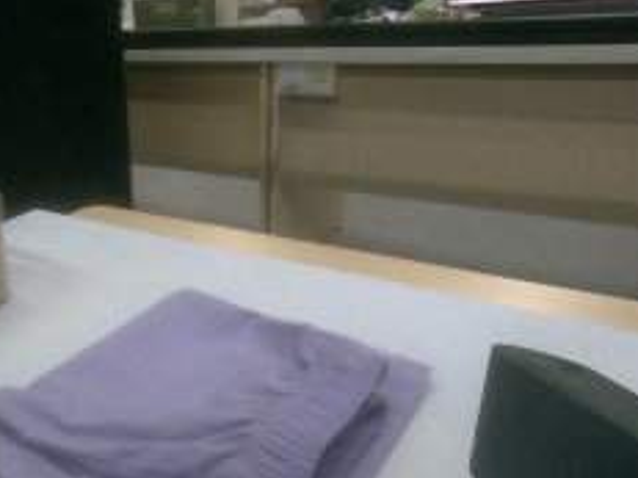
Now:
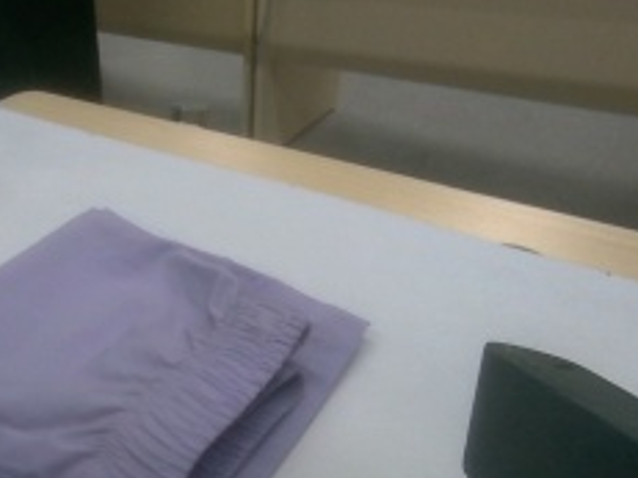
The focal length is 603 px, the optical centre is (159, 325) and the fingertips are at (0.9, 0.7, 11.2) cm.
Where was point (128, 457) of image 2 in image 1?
[265, 453]
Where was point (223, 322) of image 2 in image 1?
[314, 364]
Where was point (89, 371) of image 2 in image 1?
[214, 399]
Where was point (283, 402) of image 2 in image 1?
[372, 424]
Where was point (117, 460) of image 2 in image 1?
[255, 456]
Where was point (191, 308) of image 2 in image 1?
[284, 357]
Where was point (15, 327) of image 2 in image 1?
[135, 376]
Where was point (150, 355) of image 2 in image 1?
[261, 387]
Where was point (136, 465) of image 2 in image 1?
[273, 458]
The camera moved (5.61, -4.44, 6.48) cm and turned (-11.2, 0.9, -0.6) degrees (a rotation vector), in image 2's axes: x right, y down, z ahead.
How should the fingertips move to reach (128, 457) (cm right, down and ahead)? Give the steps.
Same point in image 1: (265, 453)
Lens distortion: small
Corrected for the turn = (265, 453) rotated by (11.2, -0.9, 0.6) degrees = (252, 334)
Shift in x = 252 - 128 = 124 px
Pixels from centre = 252 - 159 = 93 px
Depth = (focal length * move right - pixels from centre * move ahead) / shift = (603 * 5.61 - 93 * 6.48) / 124 = (3382.83 - 602.64) / 124 = 2780.19 / 124 = 22.4 cm
Right of the camera = (x - centre x) * depth / focal length = (128 - 159) * 22.4 / 603 = -1.2 cm
Down from the camera = (y - centre y) * depth / focal length = (457 - 325) * 22.4 / 603 = 4.9 cm
Offset = (right, down, depth) - fingertips = (-1.2, 4.9, 22.4) - (0.9, 0.7, 11.2) = (-2.1, 4.2, 11.2) cm
Between the fingers? no
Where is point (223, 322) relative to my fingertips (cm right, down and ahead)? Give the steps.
Same point in image 1: (314, 364)
Lens distortion: small
Corrected for the turn = (314, 364) rotated by (11.2, -0.9, 0.6) degrees = (305, 247)
Shift in x = 305 - 223 = 82 px
Pixels from centre = 305 - 159 = 146 px
Depth = (focal length * move right - pixels from centre * move ahead) / shift = (603 * 5.61 - 146 * 6.48) / 82 = (3382.83 - 946.08) / 82 = 2436.75 / 82 = 29.7 cm
Right of the camera = (x - centre x) * depth / focal length = (223 - 159) * 29.7 / 603 = 3.2 cm
Down from the camera = (y - centre y) * depth / focal length = (322 - 325) * 29.7 / 603 = -0.1 cm
Offset = (right, down, depth) - fingertips = (3.2, -0.1, 29.7) - (0.9, 0.7, 11.2) = (2.3, -0.8, 18.5) cm
Between the fingers? no
